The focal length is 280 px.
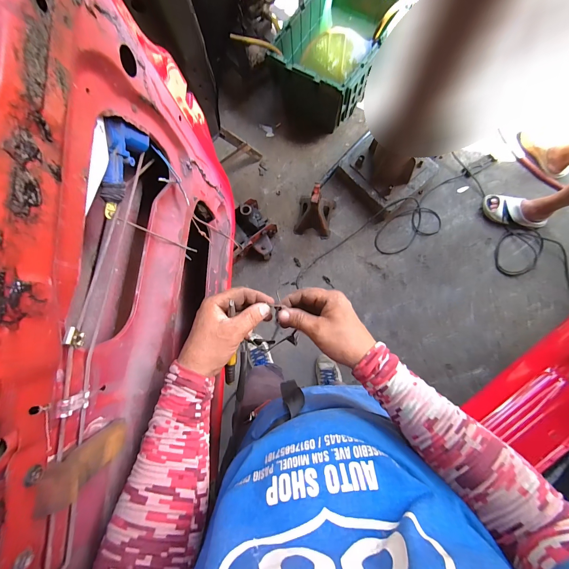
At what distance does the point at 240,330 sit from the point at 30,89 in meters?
0.26

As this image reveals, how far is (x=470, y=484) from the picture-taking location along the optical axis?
0.27 meters

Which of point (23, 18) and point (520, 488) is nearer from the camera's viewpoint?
point (23, 18)

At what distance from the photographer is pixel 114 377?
0.33m

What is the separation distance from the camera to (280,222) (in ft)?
4.84

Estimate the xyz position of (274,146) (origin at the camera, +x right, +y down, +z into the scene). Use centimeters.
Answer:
(-5.5, -77.9, 156.8)

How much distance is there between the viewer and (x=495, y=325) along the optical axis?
1.28 metres

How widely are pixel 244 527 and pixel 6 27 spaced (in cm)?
40.1

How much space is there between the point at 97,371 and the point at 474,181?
5.877ft

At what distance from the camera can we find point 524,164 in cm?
148.2

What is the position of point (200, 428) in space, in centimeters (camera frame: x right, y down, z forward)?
(-9.6, 16.3, 31.6)

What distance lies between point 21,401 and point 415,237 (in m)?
1.51

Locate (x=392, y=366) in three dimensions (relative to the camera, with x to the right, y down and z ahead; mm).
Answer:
(122, 92, 312)

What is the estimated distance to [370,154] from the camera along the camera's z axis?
1.36 metres

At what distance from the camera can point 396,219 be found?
4.674ft

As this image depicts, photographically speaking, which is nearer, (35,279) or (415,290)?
(35,279)

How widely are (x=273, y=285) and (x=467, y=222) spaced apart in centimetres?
105.1

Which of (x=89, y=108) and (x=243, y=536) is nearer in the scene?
(x=243, y=536)

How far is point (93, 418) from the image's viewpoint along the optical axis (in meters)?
0.29

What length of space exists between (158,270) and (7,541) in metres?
0.28

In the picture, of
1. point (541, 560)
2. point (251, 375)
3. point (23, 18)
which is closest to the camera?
point (23, 18)

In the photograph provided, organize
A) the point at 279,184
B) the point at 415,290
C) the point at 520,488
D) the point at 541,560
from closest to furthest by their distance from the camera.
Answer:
the point at 541,560 → the point at 520,488 → the point at 415,290 → the point at 279,184

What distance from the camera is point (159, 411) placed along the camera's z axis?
30.6 centimetres
